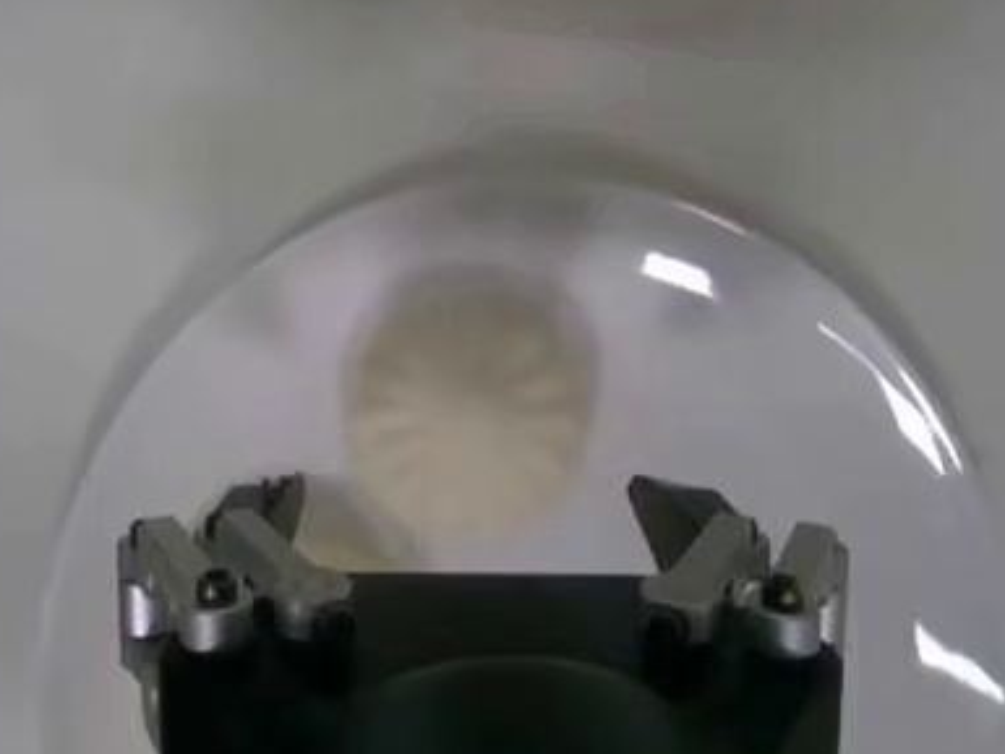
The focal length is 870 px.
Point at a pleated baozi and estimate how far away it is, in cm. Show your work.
Pixel: (471, 405)
Endpoints: (467, 267), (467, 543)
Span in pixels = 543 - 267 = 276 px
Actual span ~ 9.3 cm
Depth = focal length * actual span / span in pixels = 870 * 9.3 / 276 = 29.3 cm
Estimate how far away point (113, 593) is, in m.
0.264
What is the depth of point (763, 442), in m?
0.301
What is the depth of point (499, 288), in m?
0.295
